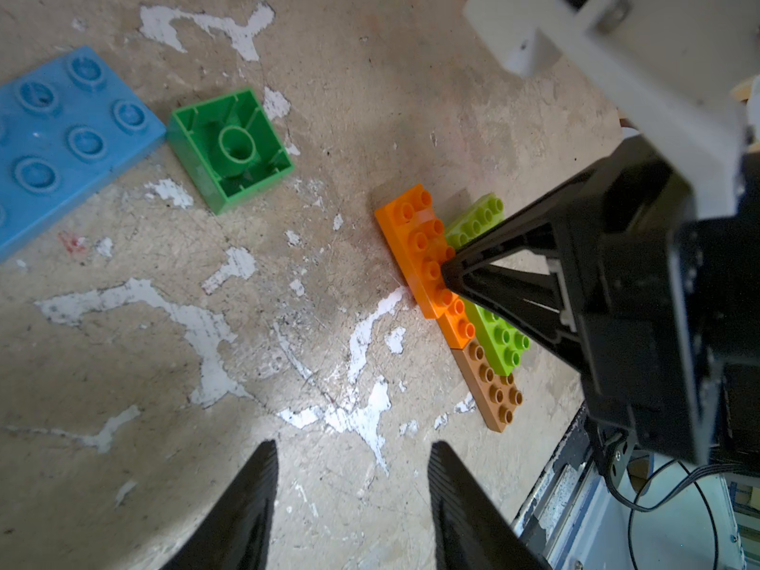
(1) In the direction the gripper is pointing, how far off is the orange brick at [492, 388]?
Solution: 93 millimetres along the approach axis.
(2) Under 60 millimetres from my fingertips to the blue brick at [7, 161]? Reply YES or NO.
Solution: NO.
(3) Say whether the arm needs to shift left or right to align with the orange brick at [492, 388].
Solution: Right, judging by the image.
